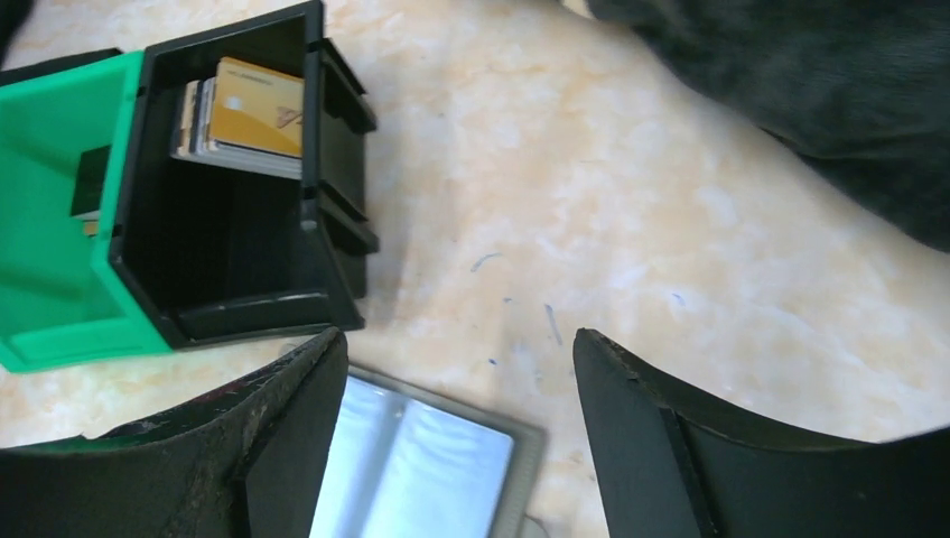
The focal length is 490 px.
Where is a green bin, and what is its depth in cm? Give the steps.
Location: (47, 274)
Opposite edges: (59, 72), (85, 361)
Size in pixels = √((85 - 59)² + (361 - 72)²) = 290 px
Real size ≈ 18.3 cm
Depth = focal length × real size / size in pixels = 490 × 18.3 / 290 = 30.9 cm
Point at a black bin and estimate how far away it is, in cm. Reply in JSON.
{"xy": [242, 246], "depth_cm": 32.6}
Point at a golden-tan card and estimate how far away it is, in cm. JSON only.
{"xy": [255, 122], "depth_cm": 28.6}
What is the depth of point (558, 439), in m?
0.246
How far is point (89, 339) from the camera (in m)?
0.283
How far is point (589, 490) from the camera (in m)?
0.235
